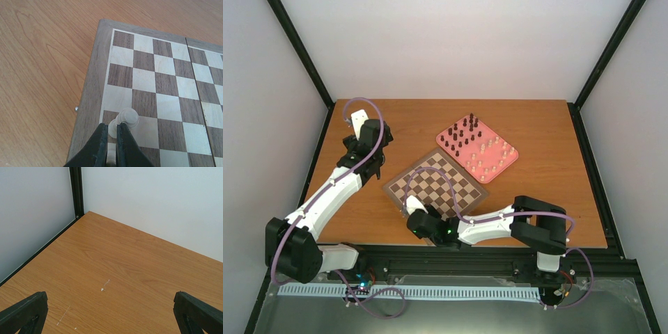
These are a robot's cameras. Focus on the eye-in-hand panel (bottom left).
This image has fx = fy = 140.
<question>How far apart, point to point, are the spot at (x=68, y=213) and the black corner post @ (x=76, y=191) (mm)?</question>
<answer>95</answer>
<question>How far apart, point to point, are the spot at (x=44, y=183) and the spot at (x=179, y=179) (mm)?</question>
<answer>383</answer>
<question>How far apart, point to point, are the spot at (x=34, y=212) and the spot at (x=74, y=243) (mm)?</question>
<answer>150</answer>
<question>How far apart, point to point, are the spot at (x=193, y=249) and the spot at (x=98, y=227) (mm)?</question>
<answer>348</answer>
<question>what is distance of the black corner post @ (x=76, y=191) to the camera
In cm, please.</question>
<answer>51.5</answer>
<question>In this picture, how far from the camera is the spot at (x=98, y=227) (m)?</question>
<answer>0.517</answer>
